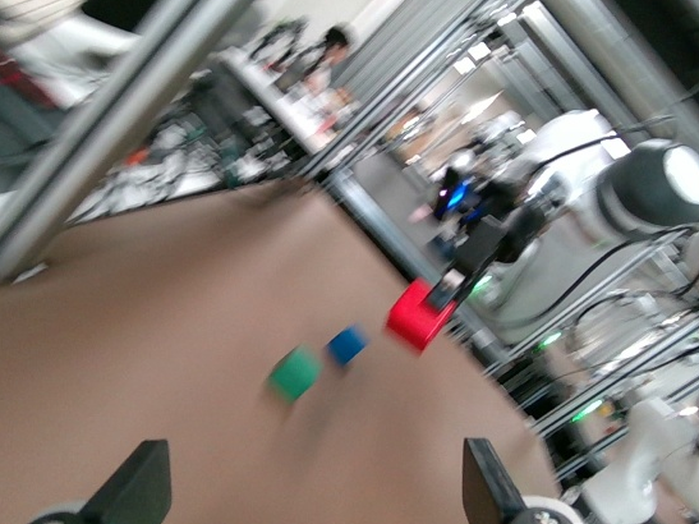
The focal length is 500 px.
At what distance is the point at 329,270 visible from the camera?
121.5 cm

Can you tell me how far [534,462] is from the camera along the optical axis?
1.407 metres

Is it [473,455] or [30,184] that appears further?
[30,184]

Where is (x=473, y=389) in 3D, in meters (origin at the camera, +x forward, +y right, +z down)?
(1.451, 0.363, 0.373)

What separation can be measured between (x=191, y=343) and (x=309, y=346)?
275 mm

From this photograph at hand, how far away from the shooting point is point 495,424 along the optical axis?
4.513 ft

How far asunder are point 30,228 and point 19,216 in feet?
0.041

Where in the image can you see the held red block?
(419, 316)

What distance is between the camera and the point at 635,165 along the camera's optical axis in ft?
1.829

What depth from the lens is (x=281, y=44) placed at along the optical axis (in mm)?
2248

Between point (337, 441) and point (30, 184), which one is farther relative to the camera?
point (337, 441)

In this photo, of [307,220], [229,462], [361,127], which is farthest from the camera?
[361,127]

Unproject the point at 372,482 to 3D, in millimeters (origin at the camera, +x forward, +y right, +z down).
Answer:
(726, 34, 324)

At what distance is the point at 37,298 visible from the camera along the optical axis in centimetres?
49.9

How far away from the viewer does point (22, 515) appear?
0.360m

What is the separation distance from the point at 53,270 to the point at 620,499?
3.559 feet

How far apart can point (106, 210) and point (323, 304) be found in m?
0.488

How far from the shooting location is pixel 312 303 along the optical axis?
1.007 meters
